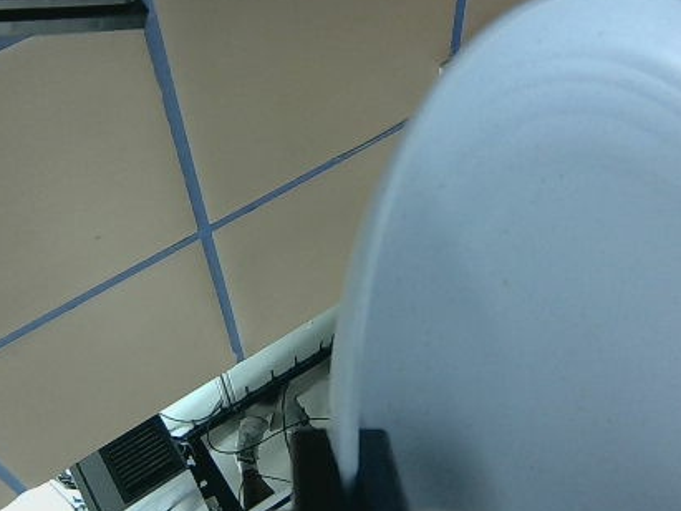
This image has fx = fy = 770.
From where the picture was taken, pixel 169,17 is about 42.3 centimetres away.
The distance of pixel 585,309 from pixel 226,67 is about 31.6 centimetres.
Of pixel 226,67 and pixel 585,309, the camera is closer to pixel 585,309.
